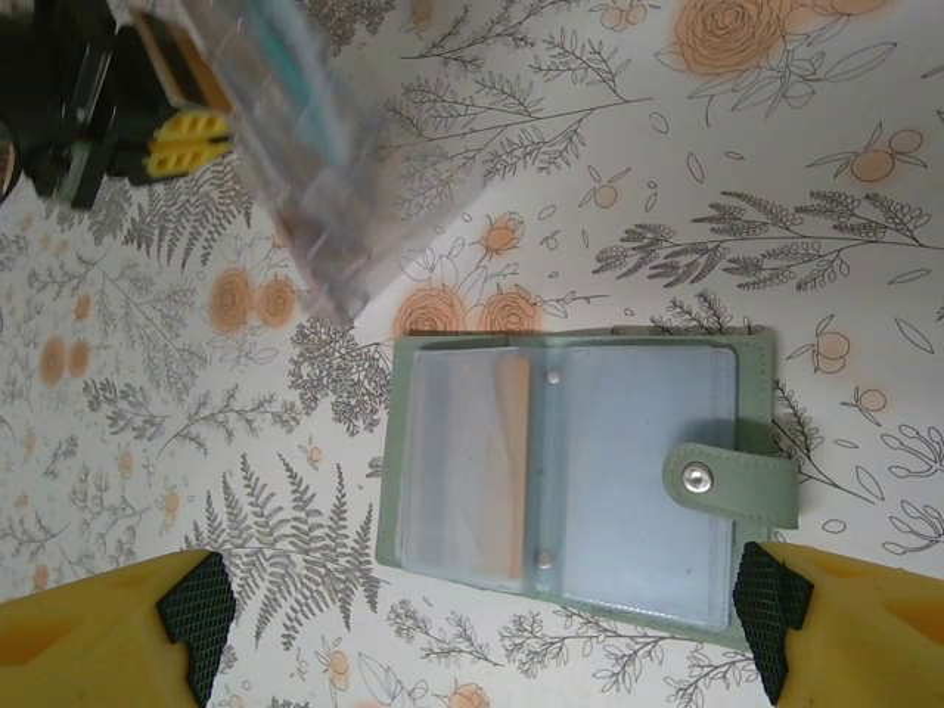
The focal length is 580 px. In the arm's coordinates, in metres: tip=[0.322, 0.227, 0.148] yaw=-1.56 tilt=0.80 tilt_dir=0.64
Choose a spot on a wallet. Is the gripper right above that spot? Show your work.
Wallet: at (634, 472)
Spot straight below the gripper: (665, 508)
Offset right in the picture: about -0.010 m
Offset up in the picture: about 0.012 m
Picture right, in the arm's axes = (cos(yaw), sin(yaw)) = (cos(-1.56), sin(-1.56)) = (0.011, -1.000)
Picture up, in the arm's axes = (-sin(yaw), cos(yaw)) = (1.000, 0.011)
Move = offset right * picture right + offset up * picture up = -0.010 * (0.011, -1.000) + 0.012 * (1.000, 0.011) = (0.012, 0.010) m
New position = tip + move = (0.322, 0.227) + (0.012, 0.010) = (0.334, 0.237) m
Distance to move = sqrt(0.012^2 + 0.010^2) = 0.016 m
Lined up (within 0.02 m)? 0.016 < 0.02, so yes
